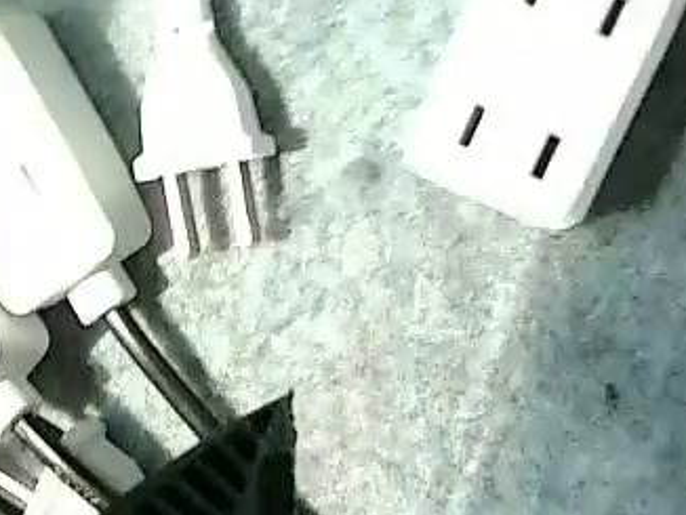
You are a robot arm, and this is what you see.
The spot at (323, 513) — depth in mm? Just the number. 181
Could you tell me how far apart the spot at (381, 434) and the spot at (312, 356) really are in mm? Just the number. 19
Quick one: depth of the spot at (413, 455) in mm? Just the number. 174
